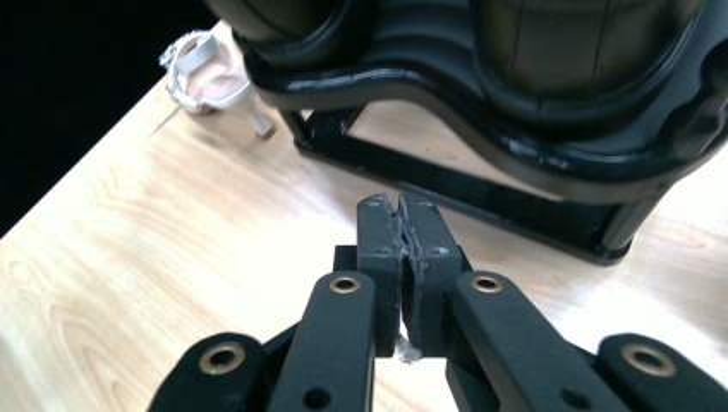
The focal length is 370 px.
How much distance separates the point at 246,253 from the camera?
309 mm

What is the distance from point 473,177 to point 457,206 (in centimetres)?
2.5

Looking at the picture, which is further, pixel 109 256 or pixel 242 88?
pixel 109 256

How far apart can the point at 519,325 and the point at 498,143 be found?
12.5cm

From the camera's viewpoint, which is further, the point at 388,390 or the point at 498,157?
the point at 388,390

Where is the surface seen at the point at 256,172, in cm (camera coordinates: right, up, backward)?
(-10.0, 3.1, -35.2)

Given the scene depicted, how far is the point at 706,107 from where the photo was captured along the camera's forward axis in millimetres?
124

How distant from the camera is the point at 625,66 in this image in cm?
12.9

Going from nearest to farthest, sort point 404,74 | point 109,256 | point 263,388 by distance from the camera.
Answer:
point 263,388 < point 404,74 < point 109,256

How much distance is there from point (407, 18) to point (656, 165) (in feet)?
0.479

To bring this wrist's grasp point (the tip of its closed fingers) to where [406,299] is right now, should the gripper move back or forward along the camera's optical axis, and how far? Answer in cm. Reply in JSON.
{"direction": "back", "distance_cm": 2.5}

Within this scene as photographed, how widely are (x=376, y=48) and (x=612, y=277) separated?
0.197 metres

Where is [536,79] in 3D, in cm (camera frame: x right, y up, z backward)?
(6.7, 4.8, -14.3)

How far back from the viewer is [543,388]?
4.8 cm

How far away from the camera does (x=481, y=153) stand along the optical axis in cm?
18.3

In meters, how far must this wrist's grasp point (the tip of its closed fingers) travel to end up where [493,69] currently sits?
0.089

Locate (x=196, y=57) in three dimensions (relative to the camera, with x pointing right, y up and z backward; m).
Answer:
(-0.159, 0.142, -0.355)

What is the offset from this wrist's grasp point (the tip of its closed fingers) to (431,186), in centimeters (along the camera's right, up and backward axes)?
(4.3, 2.1, -16.8)

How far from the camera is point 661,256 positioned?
0.734 ft

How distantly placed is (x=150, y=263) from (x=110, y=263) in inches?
1.85

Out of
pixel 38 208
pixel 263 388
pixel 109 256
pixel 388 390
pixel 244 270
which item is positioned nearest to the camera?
pixel 263 388

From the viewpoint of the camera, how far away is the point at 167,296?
1.017ft

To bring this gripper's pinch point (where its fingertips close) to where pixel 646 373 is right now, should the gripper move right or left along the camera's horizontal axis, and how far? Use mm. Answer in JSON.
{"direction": "right", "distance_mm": 31}

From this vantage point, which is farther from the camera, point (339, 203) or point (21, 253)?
point (21, 253)

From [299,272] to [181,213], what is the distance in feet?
0.480

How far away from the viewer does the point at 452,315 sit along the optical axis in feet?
0.249

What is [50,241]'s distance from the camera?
385 mm
